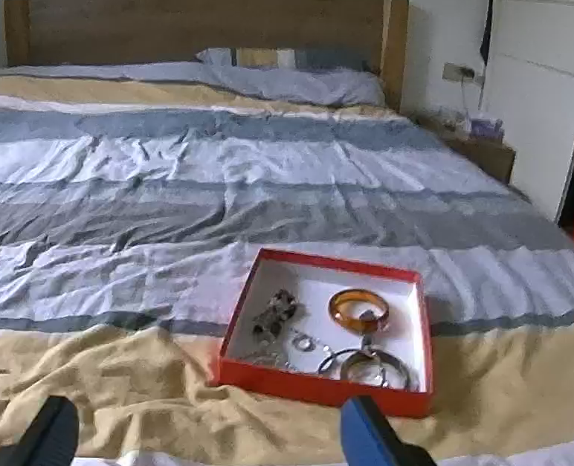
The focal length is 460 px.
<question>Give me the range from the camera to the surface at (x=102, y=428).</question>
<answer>about 33.3 centimeters</answer>
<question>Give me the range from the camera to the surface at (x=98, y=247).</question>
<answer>about 61.1 centimeters</answer>
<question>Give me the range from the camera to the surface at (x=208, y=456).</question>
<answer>about 33.5 centimeters</answer>
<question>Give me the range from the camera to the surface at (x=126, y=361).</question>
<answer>about 40.4 centimeters</answer>
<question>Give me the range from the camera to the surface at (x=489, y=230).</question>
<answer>about 78.2 centimeters</answer>
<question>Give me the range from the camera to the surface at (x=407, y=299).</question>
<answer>about 57.1 centimeters</answer>
